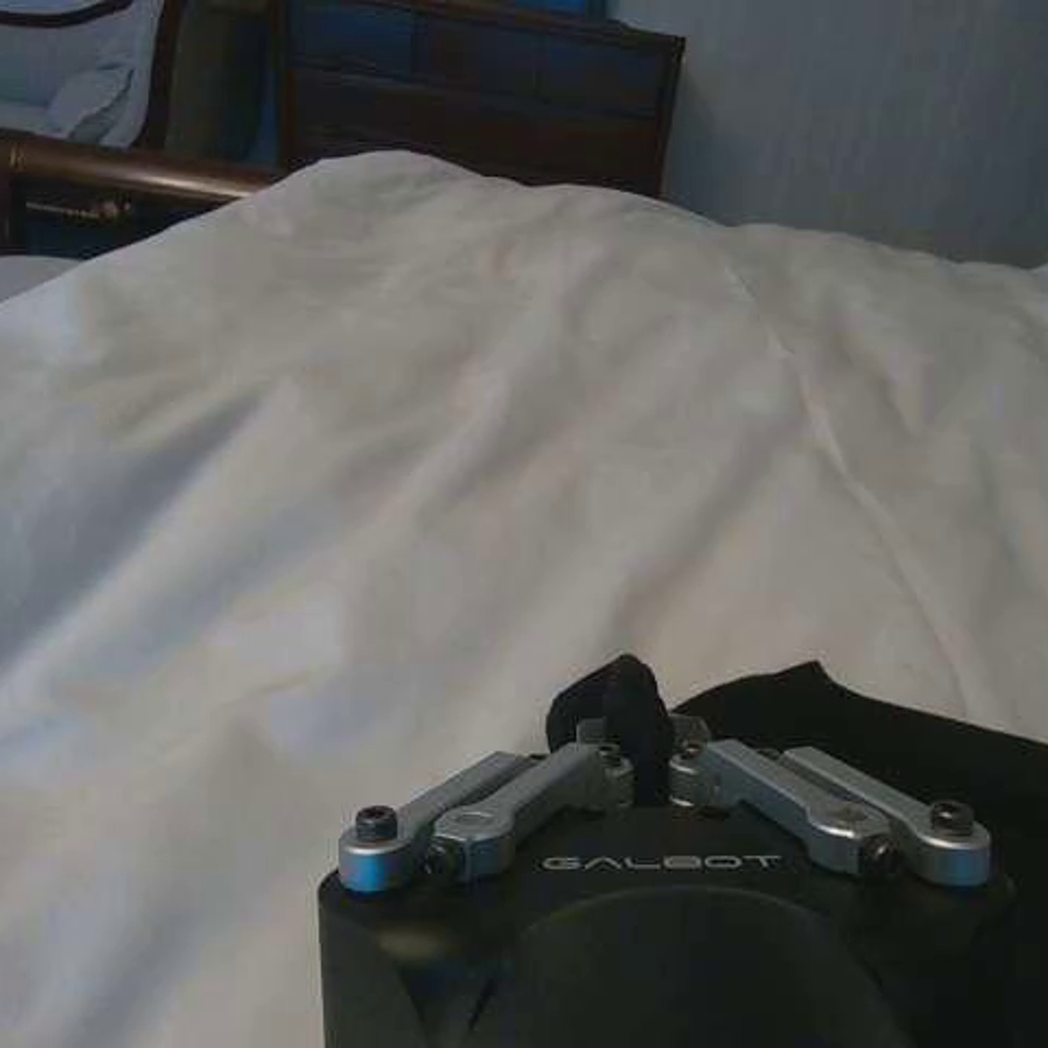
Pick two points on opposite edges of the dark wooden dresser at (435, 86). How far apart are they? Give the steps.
Actual size ≈ 110.4 cm
Edge pixels: (283, 74), (671, 105)
Apparent size = sqrt((671 - 283)^2 + (105 - 74)^2) = 389 px
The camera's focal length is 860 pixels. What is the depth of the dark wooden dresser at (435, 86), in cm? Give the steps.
Distance from the camera = focal length * actual size / apparent size = 860 * 110.4 / 389 = 244.1 cm
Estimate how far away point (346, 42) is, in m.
2.38
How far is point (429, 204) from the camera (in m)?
0.99
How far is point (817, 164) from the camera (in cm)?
302.2
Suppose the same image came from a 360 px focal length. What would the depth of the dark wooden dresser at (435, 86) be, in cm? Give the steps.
Distance from the camera = focal length * actual size / apparent size = 360 * 110.4 / 389 = 102.2 cm
